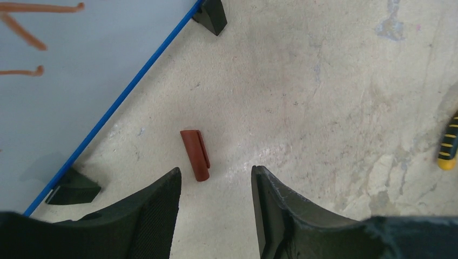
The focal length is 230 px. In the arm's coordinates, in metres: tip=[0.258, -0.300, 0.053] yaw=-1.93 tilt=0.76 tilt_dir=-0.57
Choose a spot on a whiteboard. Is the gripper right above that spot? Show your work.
Whiteboard: pixel (78, 47)
Spot straight below the gripper: (211, 156)
Error right in the picture ≈ -0.066 m
Error up in the picture ≈ 0.064 m
Picture right, in the arm's axes = (cos(yaw), sin(yaw)) = (cos(-1.93), sin(-1.93)) = (-0.352, -0.936)
Picture up, in the arm's axes = (-sin(yaw), cos(yaw)) = (0.936, -0.352)
Move = error right * picture right + error up * picture up = -0.066 * (-0.352, -0.936) + 0.064 * (0.936, -0.352) = (0.083, 0.039) m
Target = tip + move = (0.258, -0.300) + (0.083, 0.039) = (0.341, -0.261) m
Length of the move = sqrt(0.083^2 + 0.039^2) = 0.092 m
Lined up (within 0.02 m)? 0.092 >= 0.02, so no
